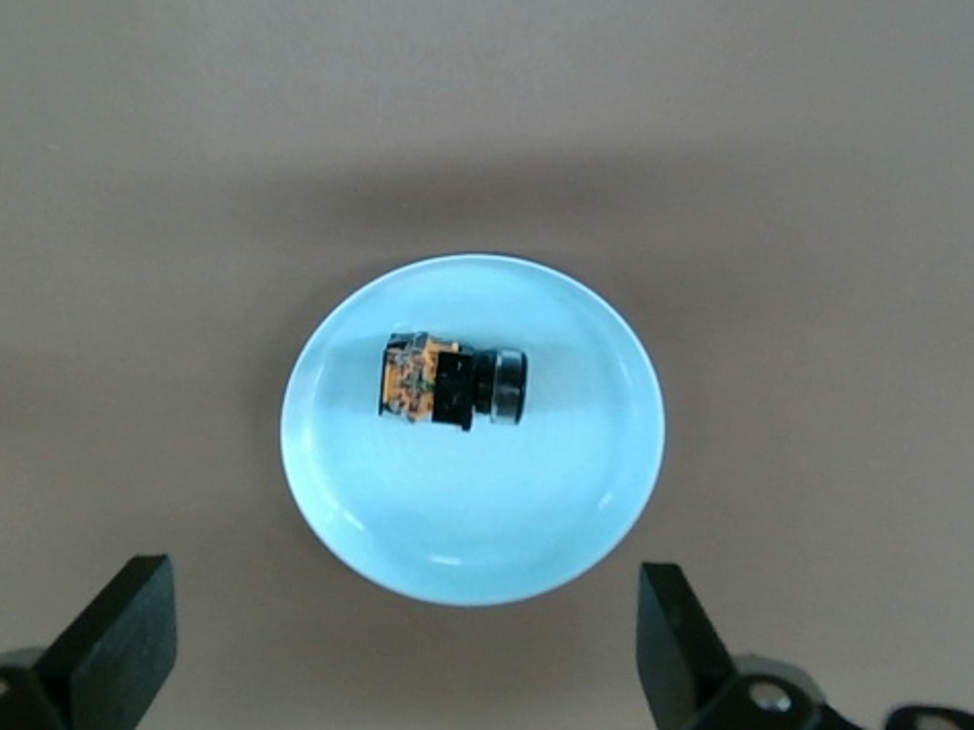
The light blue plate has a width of 7.3 inches.
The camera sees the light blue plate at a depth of 16.3 inches.
